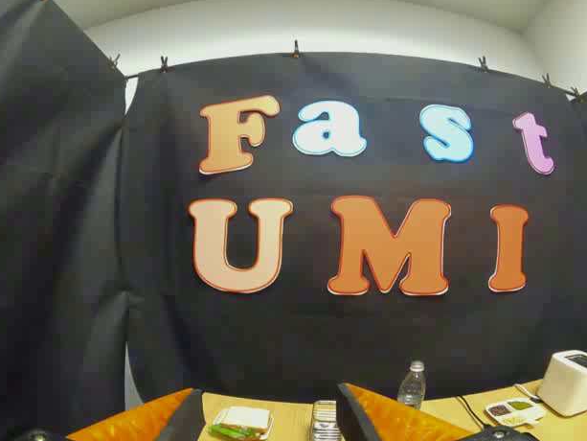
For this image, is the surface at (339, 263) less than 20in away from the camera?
No
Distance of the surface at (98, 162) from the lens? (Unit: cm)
91.2
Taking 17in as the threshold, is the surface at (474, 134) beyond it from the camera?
Yes
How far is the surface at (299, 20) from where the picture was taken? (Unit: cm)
116.8
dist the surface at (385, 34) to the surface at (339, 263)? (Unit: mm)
1184
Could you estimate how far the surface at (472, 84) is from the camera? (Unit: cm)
96.9
